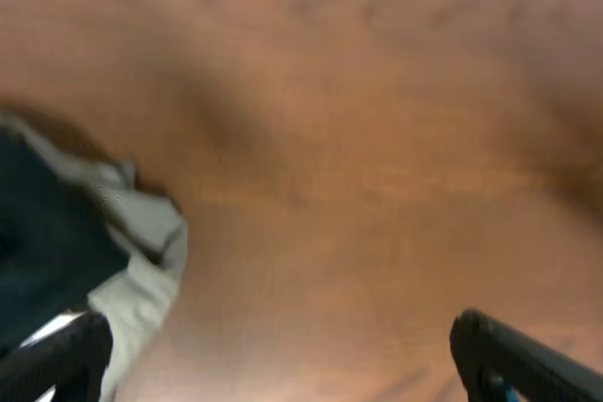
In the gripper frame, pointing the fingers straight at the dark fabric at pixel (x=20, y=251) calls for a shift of 156 millimetres left and 49 millimetres down.
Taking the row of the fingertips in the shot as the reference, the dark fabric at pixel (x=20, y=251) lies above it.
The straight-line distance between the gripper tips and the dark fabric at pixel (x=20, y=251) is 196 millimetres.
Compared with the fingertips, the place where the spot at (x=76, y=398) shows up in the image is lower.
